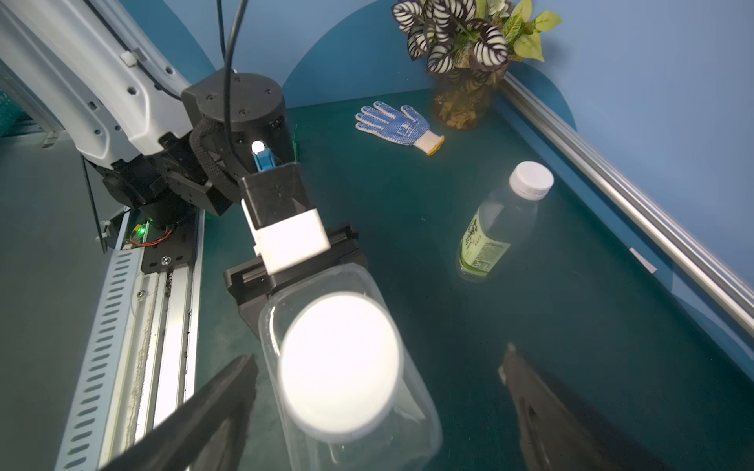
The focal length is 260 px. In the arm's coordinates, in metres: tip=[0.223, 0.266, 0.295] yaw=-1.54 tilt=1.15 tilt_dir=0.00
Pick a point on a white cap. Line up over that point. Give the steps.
White cap: at (341, 369)
Spot straight below the gripper: (391, 373)
Error right in the image ≈ -0.017 m
Error up in the image ≈ -0.003 m
Image right, in the arm's axes = (cos(yaw), sin(yaw)) = (cos(-1.54), sin(-1.54)) = (0.031, -1.000)
Image up, in the arm's axes = (-sin(yaw), cos(yaw)) = (1.000, 0.031)
Move = error right * image right + error up * image up = -0.017 * (0.031, -1.000) + (-0.003) * (1.000, 0.031) = (-0.004, 0.017) m
New position = tip + move = (0.223, 0.266) + (-0.004, 0.017) = (0.219, 0.283) m
Distance to move = sqrt((-0.004)^2 + 0.017^2) = 0.017 m
Already lined up (within 0.02 m)? 0.017 < 0.02, so yes
